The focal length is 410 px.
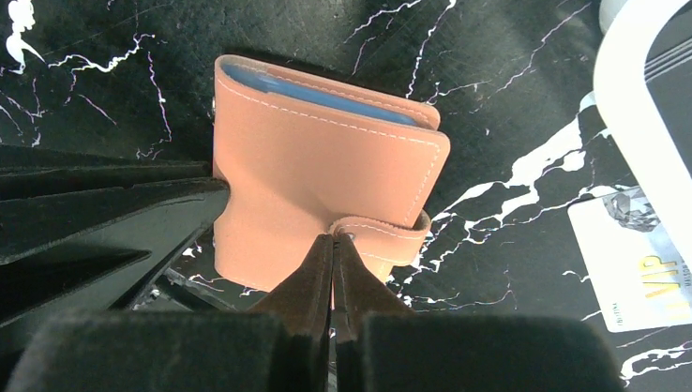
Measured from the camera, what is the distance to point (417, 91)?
12.9 centimetres

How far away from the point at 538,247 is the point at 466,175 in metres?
0.047

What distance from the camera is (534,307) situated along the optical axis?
189 millimetres

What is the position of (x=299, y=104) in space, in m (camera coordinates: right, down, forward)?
(-0.014, -0.028, 0.125)

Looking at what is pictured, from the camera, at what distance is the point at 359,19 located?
4.63 inches

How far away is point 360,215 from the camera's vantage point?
149 millimetres

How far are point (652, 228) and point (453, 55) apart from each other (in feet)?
0.326

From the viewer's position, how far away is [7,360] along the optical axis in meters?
0.107

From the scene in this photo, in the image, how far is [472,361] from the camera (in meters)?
0.031

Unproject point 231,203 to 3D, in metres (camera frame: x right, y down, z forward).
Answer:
(-0.045, 0.003, 0.157)

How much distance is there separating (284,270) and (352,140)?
0.075 m

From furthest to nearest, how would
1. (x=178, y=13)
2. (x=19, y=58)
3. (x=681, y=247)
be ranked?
(x=19, y=58) → (x=178, y=13) → (x=681, y=247)

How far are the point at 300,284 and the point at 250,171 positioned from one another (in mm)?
62

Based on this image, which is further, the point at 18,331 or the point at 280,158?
the point at 280,158

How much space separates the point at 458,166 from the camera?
146 millimetres

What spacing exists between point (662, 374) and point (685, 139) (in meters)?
0.162

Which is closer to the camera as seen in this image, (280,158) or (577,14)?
(577,14)

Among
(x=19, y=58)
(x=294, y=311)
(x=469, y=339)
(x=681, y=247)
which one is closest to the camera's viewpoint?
(x=469, y=339)

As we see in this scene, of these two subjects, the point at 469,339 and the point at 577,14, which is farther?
the point at 577,14

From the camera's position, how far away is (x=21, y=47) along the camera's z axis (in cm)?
14.3

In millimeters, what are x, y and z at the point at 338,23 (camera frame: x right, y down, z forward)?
(-2, -51, 119)

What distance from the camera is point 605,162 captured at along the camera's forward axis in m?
0.135

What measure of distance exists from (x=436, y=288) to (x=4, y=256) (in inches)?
6.33
